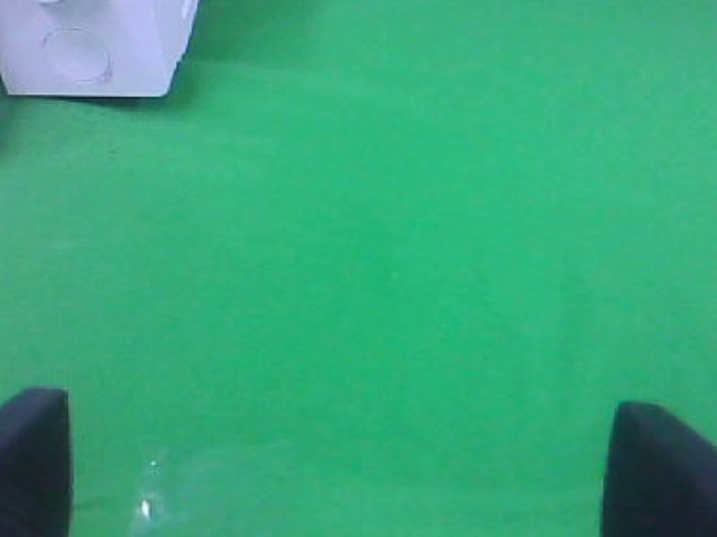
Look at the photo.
How far away does the spot at pixel (x=382, y=145) sit from the point where this was shot?
520 mm
Where along the depth axis is the spot at pixel (x=420, y=213), counting from the camera?
489 mm
Which is the far one, the spot at pixel (x=224, y=14) or the spot at pixel (x=222, y=298)?
the spot at pixel (x=224, y=14)
How far are the spot at pixel (x=353, y=192) and the spot at pixel (x=382, y=145) from each other?
39 mm
Could you check if the spot at pixel (x=353, y=192) is closer to the camera than 600 mm?
yes
If you stretched a string from the spot at pixel (x=48, y=196) straight to the spot at pixel (x=420, y=213), how long would it be?
195 mm
How far away from the viewer does the spot at pixel (x=48, y=196) sit?
495 mm
I want to know how far the spot at pixel (x=518, y=433) is from the camera.
412 mm
